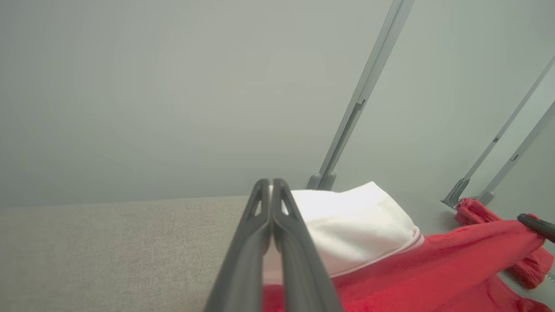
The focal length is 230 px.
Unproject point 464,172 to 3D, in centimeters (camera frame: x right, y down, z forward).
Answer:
(97.6, 8.8, 116.9)

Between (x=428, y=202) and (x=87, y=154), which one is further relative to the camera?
(x=428, y=202)

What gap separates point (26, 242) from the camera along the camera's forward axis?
7.07 inches

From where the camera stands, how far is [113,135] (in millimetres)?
421

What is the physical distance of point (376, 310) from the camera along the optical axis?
20.7 cm

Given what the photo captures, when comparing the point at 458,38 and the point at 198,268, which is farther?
the point at 458,38

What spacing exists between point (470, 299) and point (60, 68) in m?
0.650

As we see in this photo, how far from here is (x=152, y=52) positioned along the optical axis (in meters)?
0.389

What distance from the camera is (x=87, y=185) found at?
0.441 metres

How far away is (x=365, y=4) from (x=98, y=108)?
586mm

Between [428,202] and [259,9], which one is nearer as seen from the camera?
[259,9]

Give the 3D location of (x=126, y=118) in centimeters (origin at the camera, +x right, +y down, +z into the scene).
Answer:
(-28.0, -7.0, 41.8)

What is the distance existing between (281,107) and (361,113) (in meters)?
0.280

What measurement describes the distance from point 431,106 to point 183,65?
802mm

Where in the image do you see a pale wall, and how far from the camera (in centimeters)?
(116,84), 38.6 centimeters

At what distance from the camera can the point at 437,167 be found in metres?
1.028

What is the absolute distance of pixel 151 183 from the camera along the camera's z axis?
50.0 cm

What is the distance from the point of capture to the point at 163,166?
494mm
